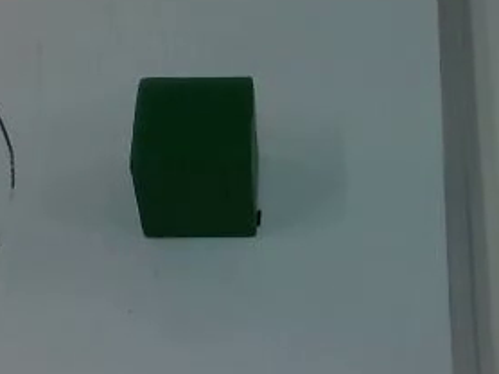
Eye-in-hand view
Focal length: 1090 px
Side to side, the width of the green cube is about 0.050 m.
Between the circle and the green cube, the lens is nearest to the green cube.
